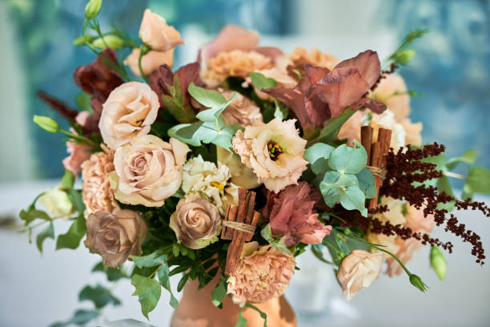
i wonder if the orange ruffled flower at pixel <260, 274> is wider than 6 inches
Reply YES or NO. NO
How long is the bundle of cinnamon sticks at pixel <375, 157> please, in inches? 3.1 inches
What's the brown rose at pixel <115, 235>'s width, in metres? 0.059 metres
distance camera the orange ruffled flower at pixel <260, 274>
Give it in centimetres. 61.7 centimetres
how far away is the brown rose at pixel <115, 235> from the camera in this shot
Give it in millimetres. 617 millimetres
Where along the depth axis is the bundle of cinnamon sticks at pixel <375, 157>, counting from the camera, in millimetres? 621 millimetres
